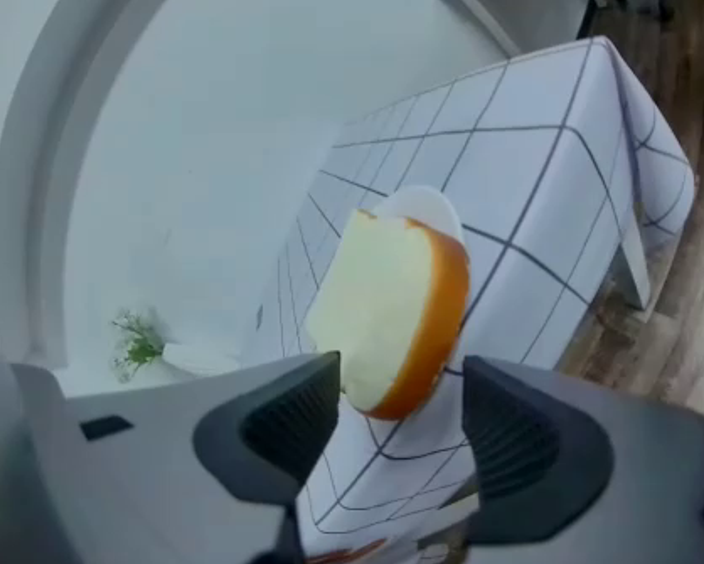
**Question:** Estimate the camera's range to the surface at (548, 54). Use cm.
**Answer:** ~8.9 centimetres

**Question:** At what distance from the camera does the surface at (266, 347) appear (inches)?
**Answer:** ~17.6 inches

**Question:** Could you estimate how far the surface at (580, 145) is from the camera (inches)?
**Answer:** ~3.1 inches

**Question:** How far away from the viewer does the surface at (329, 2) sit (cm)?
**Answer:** ~39.6 centimetres

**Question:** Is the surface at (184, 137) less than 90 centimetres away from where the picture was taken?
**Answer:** yes

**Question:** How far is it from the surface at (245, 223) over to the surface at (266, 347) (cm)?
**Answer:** ~31.9 centimetres

